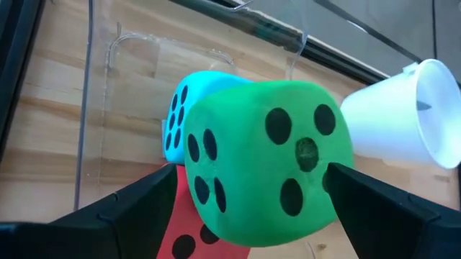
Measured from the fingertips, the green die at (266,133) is 2 cm away.
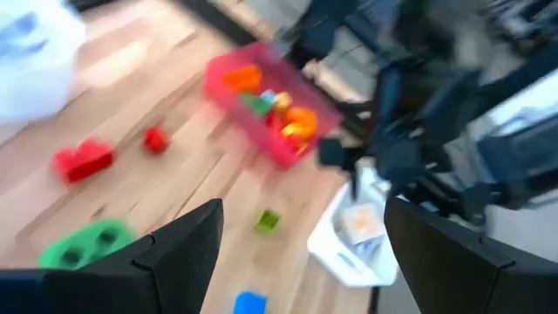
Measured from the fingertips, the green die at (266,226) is 36 cm away.
